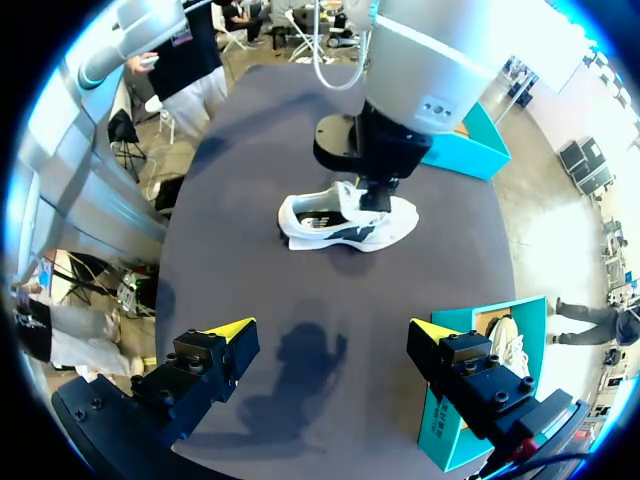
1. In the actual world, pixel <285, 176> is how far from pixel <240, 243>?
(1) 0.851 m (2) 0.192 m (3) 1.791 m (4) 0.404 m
(2)
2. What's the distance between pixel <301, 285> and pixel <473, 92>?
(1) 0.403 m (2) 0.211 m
(1)
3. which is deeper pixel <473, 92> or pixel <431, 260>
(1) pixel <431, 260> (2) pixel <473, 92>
(1)
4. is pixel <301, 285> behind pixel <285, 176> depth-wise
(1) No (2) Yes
(1)
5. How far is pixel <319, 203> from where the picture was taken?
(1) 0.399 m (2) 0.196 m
(1)
